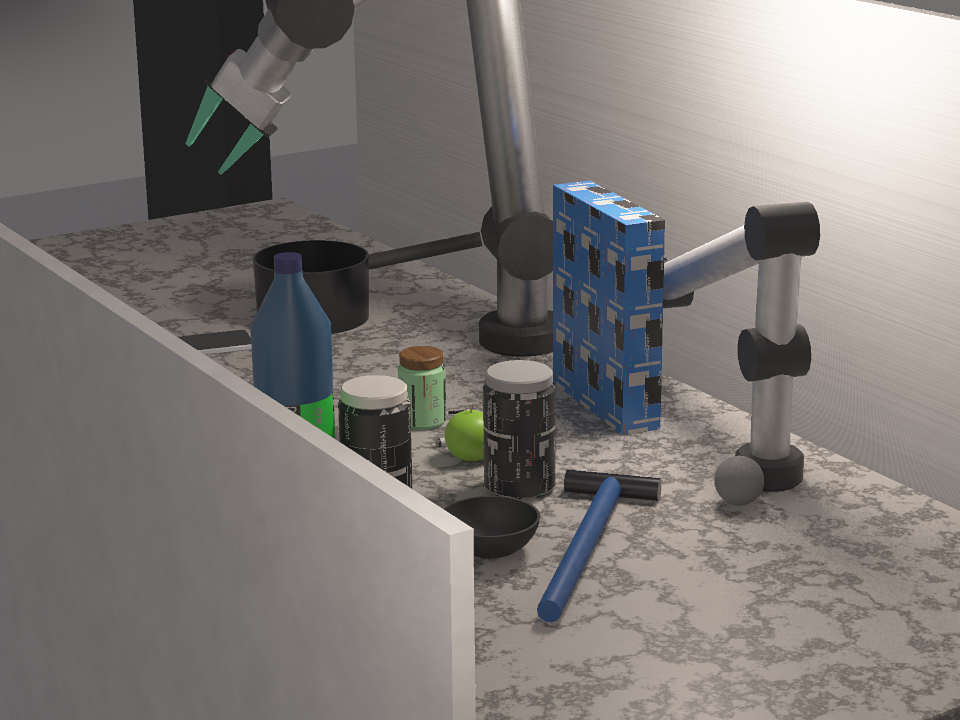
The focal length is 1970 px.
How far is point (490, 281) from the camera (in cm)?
332.1
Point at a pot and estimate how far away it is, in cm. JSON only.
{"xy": [350, 281], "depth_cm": 283.2}
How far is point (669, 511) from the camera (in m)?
2.239
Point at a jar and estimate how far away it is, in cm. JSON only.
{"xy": [378, 423], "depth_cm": 219.1}
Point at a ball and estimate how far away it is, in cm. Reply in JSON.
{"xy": [739, 480], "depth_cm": 222.1}
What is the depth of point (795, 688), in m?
1.853
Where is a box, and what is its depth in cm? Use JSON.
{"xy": [608, 305], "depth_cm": 244.2}
